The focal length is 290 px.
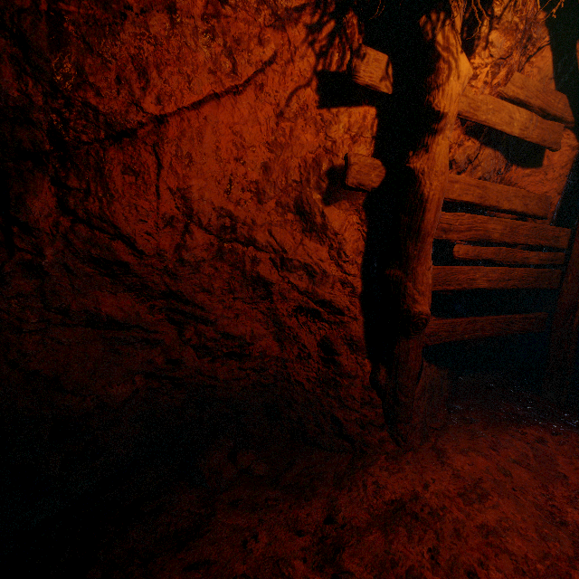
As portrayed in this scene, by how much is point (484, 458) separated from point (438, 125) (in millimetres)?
2595

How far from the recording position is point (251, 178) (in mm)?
2164

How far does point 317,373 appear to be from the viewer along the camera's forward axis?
98.3 inches

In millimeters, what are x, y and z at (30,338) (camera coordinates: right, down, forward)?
(-1602, 305, 1789)

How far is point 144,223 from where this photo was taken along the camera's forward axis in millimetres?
1833

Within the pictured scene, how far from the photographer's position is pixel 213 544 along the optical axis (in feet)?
5.25

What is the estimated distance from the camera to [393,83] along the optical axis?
2139mm

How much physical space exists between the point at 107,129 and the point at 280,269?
144cm

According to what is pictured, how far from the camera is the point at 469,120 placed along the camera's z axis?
99.7 inches

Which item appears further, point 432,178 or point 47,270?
point 432,178

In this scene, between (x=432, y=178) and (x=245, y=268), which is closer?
(x=432, y=178)

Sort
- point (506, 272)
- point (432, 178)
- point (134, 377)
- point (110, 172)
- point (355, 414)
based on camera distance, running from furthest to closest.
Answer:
point (506, 272) → point (355, 414) → point (134, 377) → point (432, 178) → point (110, 172)

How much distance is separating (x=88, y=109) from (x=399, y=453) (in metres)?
3.19

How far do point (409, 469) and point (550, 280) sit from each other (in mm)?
2956

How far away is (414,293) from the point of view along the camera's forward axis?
6.95 feet

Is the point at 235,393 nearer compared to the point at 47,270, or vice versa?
the point at 47,270

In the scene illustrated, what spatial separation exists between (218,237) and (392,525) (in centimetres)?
221

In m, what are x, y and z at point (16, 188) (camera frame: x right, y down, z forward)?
(-1.52, -0.56, 1.61)

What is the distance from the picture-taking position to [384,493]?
1971 mm

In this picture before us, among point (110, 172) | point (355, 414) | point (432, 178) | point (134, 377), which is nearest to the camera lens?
point (110, 172)

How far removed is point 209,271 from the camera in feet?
7.38

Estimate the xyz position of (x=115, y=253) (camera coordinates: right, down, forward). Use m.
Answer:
(-1.12, -0.23, 1.86)

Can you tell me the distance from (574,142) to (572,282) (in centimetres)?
157
